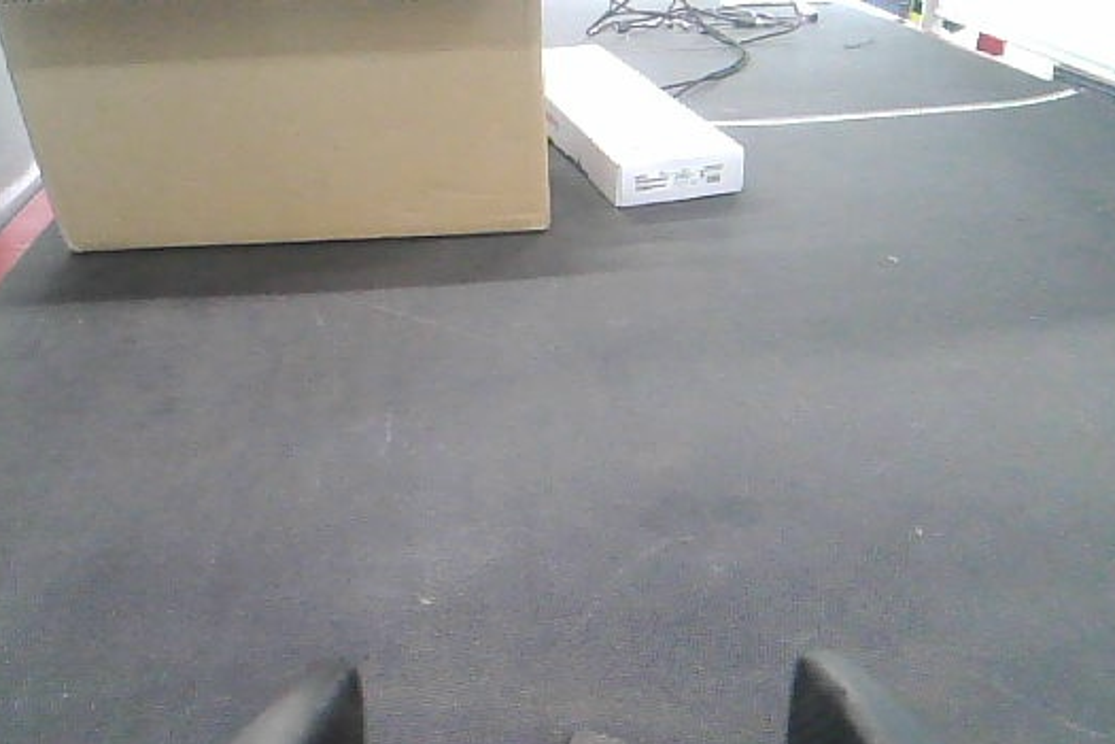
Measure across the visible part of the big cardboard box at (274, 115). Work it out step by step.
Actual span ≈ 44.3 cm
Edges: (29, 126), (542, 104)
Span in pixels = √((542 − 29)² + (126 − 104)²) = 513 px
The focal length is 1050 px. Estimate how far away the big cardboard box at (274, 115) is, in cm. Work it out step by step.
Depth = focal length × actual span / span in pixels = 1050 × 44.3 / 513 = 90.7 cm
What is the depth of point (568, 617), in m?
0.53
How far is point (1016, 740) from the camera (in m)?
0.46
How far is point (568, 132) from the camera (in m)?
1.19
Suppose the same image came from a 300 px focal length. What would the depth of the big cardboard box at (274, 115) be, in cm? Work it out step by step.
Depth = focal length × actual span / span in pixels = 300 × 44.3 / 513 = 25.9 cm
